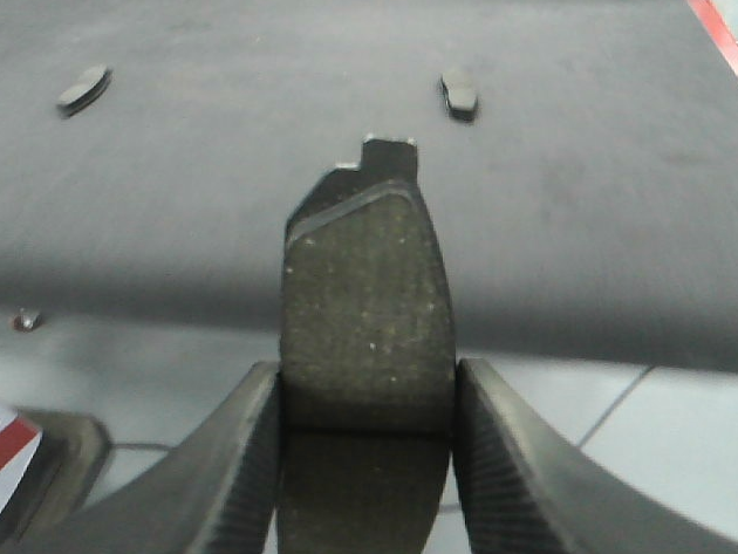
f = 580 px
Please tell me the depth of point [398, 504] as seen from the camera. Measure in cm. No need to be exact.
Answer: Roughly 12 centimeters.
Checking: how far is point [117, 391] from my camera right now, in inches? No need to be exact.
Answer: Approximately 43 inches.
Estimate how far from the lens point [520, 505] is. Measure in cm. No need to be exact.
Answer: I'd estimate 8 centimeters.
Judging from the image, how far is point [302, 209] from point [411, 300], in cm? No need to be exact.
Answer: ~3 centimeters
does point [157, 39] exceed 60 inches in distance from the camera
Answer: No.
